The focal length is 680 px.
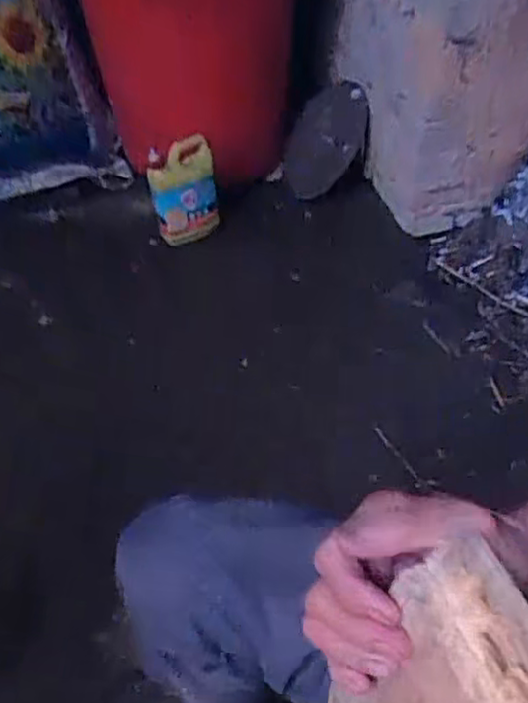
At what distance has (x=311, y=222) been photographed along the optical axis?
1667mm

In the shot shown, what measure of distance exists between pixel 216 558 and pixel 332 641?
6.09 inches

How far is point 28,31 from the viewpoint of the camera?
1.701 m

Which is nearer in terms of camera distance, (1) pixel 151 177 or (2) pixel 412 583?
(2) pixel 412 583

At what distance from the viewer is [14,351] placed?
167.1cm

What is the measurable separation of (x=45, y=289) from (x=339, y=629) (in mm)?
1429

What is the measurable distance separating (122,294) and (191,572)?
1.257 metres

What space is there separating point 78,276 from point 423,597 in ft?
4.734

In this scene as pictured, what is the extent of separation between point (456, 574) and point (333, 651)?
0.081 m

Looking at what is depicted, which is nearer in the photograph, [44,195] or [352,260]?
[352,260]

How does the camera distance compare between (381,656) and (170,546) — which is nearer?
(381,656)

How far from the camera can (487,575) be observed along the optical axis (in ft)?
0.898

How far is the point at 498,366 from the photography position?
1.375m

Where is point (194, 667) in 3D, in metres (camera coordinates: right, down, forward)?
(-0.055, 0.253, 0.511)

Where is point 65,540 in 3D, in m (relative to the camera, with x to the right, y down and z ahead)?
(-0.441, 0.436, 1.519)

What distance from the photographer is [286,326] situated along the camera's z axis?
5.202ft

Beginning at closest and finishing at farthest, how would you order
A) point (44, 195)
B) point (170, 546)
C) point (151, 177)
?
1. point (170, 546)
2. point (151, 177)
3. point (44, 195)

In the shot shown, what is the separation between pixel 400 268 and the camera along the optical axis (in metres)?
1.594

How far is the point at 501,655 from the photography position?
0.809 feet

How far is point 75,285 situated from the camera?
1630 mm

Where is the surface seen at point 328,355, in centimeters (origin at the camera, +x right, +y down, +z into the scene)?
(14.9, 2.2, 153.7)

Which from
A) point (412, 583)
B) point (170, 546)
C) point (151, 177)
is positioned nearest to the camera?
point (412, 583)

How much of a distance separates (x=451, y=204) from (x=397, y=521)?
4.455 ft
